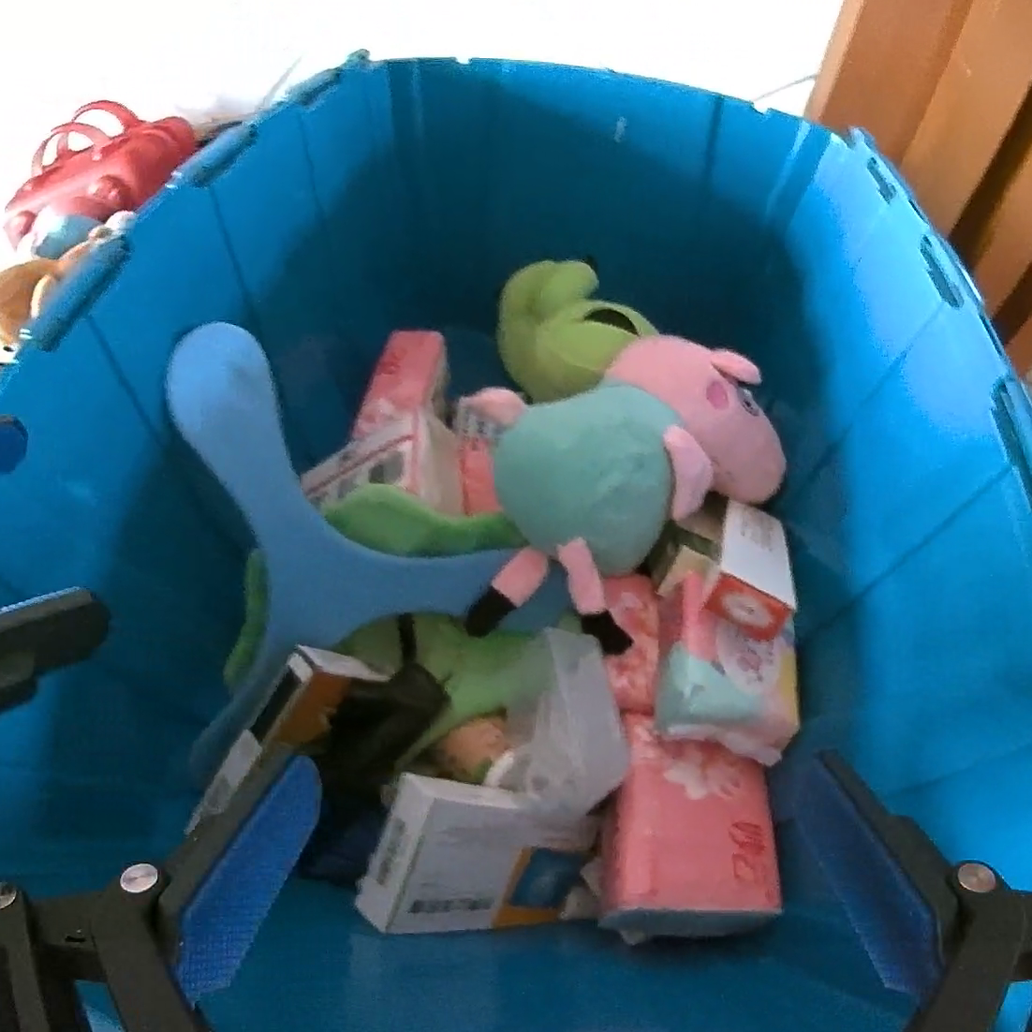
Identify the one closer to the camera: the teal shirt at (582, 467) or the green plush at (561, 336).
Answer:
Closer: the teal shirt
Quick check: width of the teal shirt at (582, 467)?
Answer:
Best guess: 9.3cm.
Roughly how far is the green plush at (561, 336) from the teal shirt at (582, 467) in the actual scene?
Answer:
The distance is about 11.8cm.
